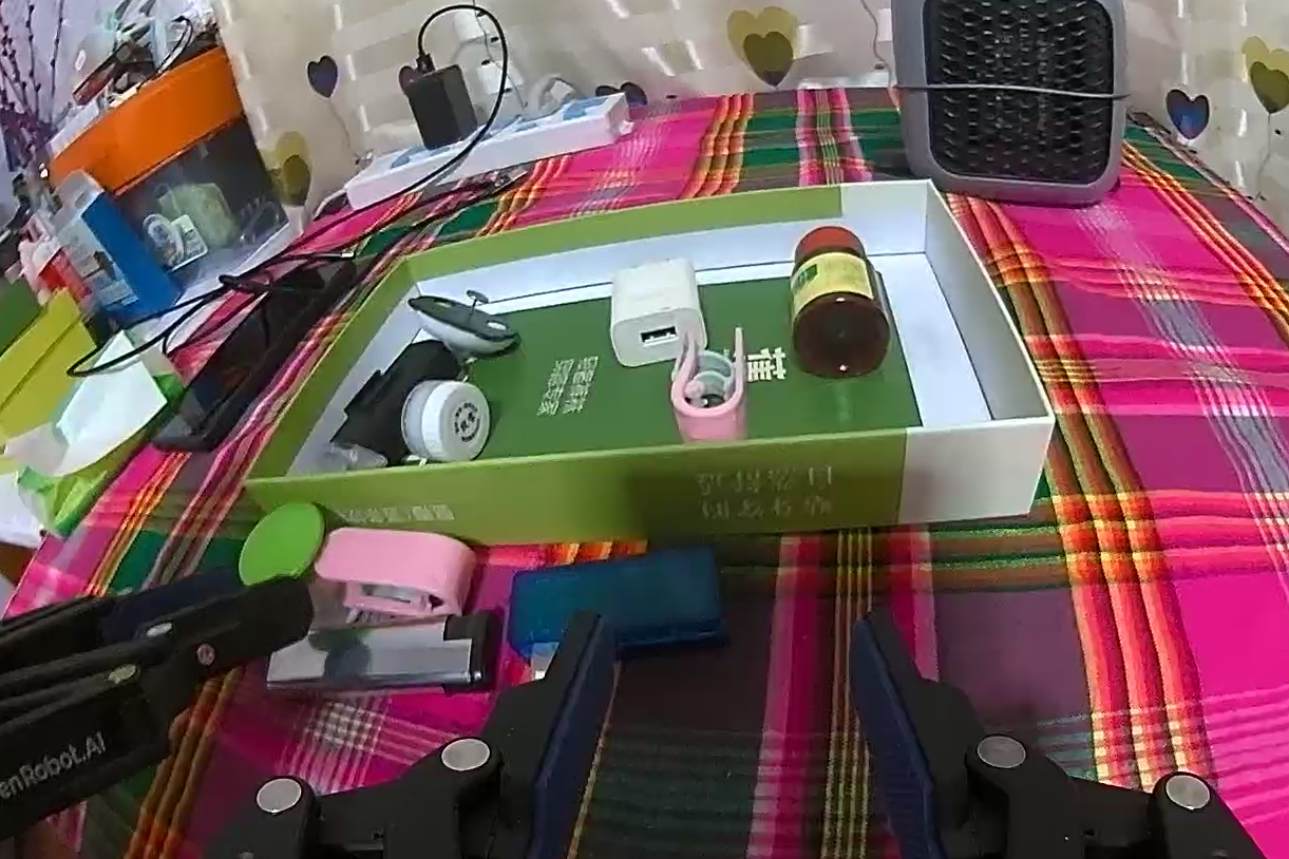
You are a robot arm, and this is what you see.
[request] The brown bottle is how far from the camera, in centimeters? Number only.
[reply] 19.4
[request] What's the actual width across the brown bottle, in centimeters? Number only.
[reply] 2.7
[request] Can you estimate how far the pink clip at [404, 574] is from the brown bottle at [838, 326], in centimeters? Number only.
[reply] 14.4
